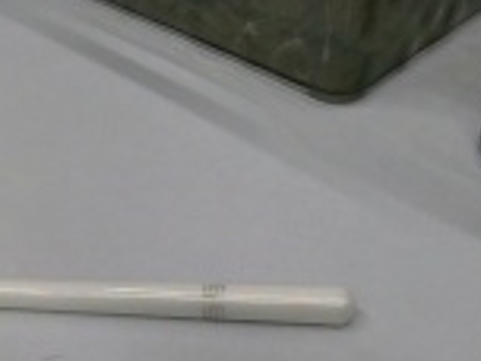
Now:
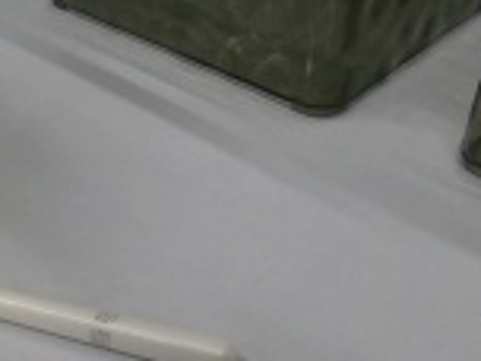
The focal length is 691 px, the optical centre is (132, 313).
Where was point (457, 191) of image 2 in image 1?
[475, 179]
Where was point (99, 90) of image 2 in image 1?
[113, 74]
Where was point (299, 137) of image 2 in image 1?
[314, 124]
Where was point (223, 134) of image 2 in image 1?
[237, 120]
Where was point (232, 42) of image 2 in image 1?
[248, 26]
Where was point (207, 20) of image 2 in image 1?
[223, 4]
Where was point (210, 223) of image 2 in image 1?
[221, 209]
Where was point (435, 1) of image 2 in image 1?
out of view
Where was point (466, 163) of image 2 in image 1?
out of view
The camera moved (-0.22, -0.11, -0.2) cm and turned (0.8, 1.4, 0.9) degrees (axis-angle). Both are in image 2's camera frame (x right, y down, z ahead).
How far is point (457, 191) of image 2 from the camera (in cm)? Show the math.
Same point in image 1: (475, 179)
Lens distortion: small
Without the rotation = (475, 179) rotated by (-0.8, -1.4, -0.9) degrees = (451, 185)
Disparity in x = 451 − 457 = -6 px, too small to triangulate
Depth ≈ 19.4 cm
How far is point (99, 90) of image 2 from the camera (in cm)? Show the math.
Same point in image 1: (113, 74)
Lens distortion: small
Without the rotation = (113, 74) rotated by (-0.8, -1.4, -0.9) degrees = (93, 85)
Disparity in x = 93 − 99 = -6 px, too small to triangulate
Depth ≈ 24.8 cm
